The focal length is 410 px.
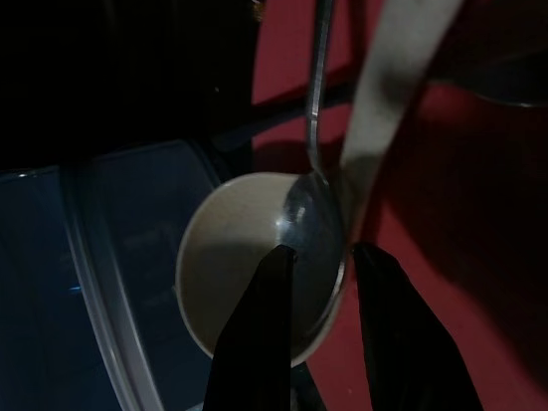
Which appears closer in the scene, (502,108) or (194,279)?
(502,108)

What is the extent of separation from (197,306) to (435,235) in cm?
9.2

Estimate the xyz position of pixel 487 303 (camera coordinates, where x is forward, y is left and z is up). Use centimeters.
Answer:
(10.0, -5.4, -2.4)

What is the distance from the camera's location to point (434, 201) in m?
0.107

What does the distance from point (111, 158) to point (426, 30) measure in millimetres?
227

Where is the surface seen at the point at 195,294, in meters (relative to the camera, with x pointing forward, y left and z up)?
(0.159, 0.030, -0.034)

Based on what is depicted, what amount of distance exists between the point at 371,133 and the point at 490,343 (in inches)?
2.45

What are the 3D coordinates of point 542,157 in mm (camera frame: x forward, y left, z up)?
(81, -55, 10)

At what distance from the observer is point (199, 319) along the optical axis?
153 millimetres

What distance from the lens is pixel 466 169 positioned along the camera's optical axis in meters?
0.096

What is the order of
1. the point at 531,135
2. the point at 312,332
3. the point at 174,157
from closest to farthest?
1. the point at 531,135
2. the point at 312,332
3. the point at 174,157

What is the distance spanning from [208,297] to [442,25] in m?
0.121

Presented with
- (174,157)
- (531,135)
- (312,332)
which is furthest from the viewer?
(174,157)

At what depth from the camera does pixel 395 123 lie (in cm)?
10.4

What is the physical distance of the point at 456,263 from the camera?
0.106 metres

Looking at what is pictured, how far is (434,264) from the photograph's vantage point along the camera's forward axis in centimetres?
11.2

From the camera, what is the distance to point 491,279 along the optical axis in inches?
3.83

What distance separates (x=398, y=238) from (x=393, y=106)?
41mm

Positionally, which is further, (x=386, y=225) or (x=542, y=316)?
(x=386, y=225)

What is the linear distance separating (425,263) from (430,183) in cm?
2.4

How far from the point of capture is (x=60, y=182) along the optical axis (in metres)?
0.251

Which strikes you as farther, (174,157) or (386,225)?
(174,157)

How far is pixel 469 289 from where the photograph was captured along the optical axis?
10.4 centimetres
